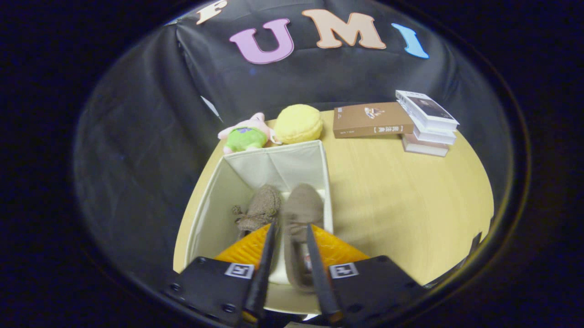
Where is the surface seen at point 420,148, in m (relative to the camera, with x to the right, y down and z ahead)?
(0.384, -0.074, 0.335)

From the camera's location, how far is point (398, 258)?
0.203 metres

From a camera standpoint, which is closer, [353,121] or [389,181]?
[389,181]

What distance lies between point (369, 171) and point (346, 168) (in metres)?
0.064

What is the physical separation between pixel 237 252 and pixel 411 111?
0.627 meters

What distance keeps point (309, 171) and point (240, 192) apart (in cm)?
16.2

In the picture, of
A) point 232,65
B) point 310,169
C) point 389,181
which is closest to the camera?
point 310,169

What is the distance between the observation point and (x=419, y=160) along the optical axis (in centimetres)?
33.6

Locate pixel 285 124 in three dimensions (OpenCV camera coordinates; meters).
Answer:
(-0.031, -0.159, 0.435)

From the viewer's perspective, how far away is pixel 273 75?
0.606m

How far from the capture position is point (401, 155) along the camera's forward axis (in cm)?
36.7

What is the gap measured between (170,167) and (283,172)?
0.502m

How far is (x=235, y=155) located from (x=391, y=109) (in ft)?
1.743

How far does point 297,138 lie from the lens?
0.435m

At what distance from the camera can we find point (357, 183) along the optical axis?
35.9 centimetres

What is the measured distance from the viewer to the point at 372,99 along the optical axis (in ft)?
2.112

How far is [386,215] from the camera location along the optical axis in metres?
0.282

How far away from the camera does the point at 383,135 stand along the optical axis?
41.0 cm

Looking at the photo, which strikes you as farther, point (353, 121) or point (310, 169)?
point (353, 121)

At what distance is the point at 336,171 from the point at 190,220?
0.517 metres

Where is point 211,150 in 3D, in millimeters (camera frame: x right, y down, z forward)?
(-445, -117, 696)

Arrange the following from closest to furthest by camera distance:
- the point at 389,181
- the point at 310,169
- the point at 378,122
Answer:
the point at 310,169 → the point at 389,181 → the point at 378,122

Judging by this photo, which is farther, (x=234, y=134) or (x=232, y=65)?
(x=232, y=65)
